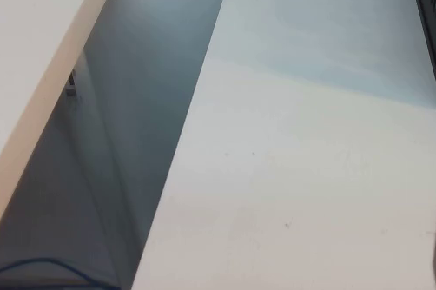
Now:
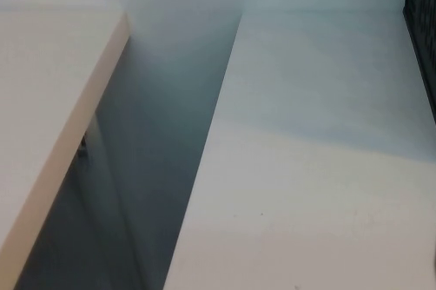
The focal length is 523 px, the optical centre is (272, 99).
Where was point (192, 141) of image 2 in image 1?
[183, 85]
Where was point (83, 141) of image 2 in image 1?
[71, 79]
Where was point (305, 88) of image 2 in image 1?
[300, 30]
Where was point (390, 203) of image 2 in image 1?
[383, 146]
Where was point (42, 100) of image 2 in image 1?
[26, 32]
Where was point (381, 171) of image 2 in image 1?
[375, 114]
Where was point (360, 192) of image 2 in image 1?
[353, 134]
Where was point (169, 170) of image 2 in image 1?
[159, 113]
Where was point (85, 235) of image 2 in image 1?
[74, 175]
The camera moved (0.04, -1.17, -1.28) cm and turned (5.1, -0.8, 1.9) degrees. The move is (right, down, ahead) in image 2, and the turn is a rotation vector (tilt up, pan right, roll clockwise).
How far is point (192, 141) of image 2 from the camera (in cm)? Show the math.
Same point in image 1: (183, 85)
Lens distortion: small
With the camera's turn undone = (183, 85) rotated by (-5.1, 0.8, -1.9) degrees = (191, 134)
Shift in y = 134 − 141 = -7 px, too small to triangulate
Depth by eye ≈ 75.7 cm
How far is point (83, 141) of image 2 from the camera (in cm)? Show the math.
Same point in image 1: (71, 79)
Lens distortion: small
With the camera's turn undone = (71, 79) rotated by (-5.1, 0.8, -1.9) degrees = (79, 132)
Shift in y = 132 − 141 = -9 px, too small to triangulate
Depth by eye ≈ 64.7 cm
